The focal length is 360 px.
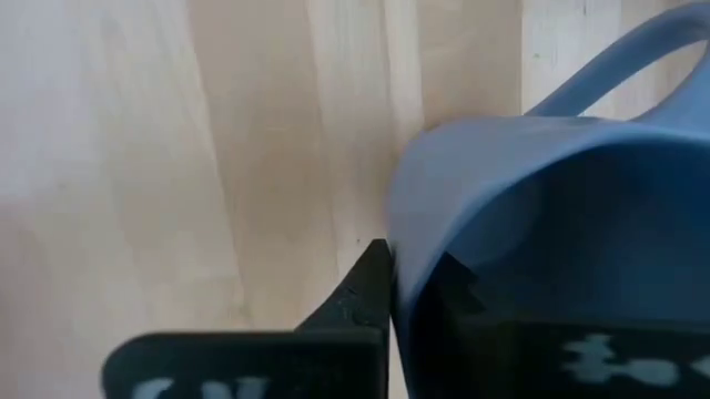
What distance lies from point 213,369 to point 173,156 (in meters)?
0.142

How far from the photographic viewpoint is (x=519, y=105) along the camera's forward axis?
0.556 feet

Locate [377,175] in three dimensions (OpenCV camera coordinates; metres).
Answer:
(0.011, -0.012, 0.169)

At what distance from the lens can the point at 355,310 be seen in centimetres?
6.4

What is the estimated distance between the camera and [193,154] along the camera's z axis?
0.157 meters

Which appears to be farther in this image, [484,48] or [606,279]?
[484,48]

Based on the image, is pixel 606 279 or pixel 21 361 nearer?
pixel 606 279

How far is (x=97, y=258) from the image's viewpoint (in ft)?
0.531

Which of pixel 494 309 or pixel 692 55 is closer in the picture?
pixel 494 309

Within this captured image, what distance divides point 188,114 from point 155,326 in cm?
10.2

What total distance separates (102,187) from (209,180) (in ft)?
0.149

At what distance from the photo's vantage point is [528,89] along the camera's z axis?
0.552 ft

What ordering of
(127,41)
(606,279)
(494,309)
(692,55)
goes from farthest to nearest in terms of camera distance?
(692,55) > (127,41) > (606,279) > (494,309)

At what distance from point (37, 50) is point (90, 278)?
0.323 ft

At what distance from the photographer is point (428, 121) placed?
0.166 metres

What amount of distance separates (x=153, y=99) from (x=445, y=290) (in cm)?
14.4

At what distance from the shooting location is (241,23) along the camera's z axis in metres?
0.149

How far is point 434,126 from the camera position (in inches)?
6.57

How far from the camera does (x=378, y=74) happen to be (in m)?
0.159

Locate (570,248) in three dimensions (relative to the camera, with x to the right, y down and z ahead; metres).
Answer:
(0.080, 0.018, 0.132)

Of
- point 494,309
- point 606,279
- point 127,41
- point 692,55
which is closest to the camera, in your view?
point 494,309

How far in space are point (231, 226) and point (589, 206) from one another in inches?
5.77

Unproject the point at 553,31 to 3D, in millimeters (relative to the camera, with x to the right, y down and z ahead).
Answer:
(91, -78, 164)
